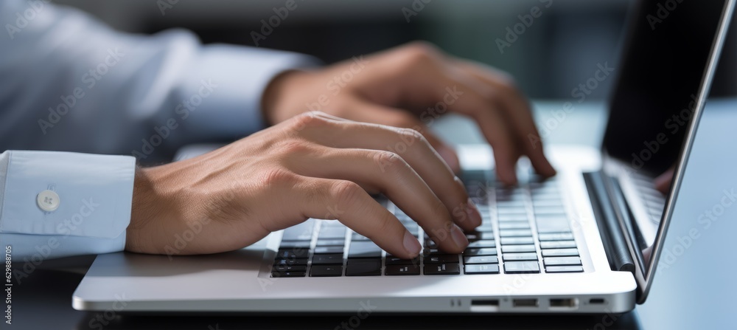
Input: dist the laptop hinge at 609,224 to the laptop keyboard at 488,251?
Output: 2.7 inches
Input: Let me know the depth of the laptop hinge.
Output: 18.6 inches
